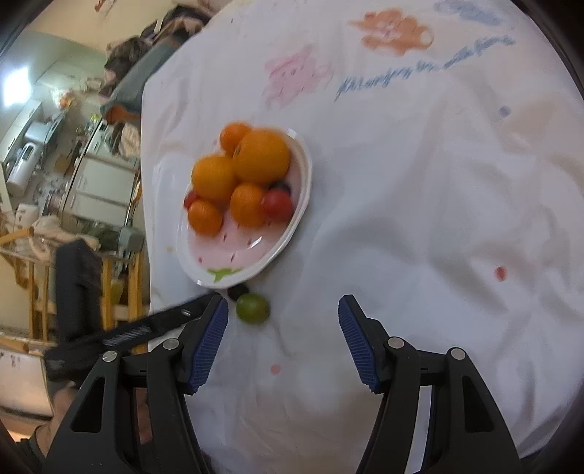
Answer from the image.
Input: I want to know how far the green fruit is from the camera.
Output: 0.193 m
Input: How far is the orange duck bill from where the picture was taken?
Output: orange duck bill not found
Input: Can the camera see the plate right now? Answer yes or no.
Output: yes
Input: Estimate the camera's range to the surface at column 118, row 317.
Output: 1.230 m
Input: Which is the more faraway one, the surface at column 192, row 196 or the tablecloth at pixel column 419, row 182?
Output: the surface at column 192, row 196
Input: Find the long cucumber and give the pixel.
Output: not in the image
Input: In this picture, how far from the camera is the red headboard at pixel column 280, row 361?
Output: can't see any red headboard
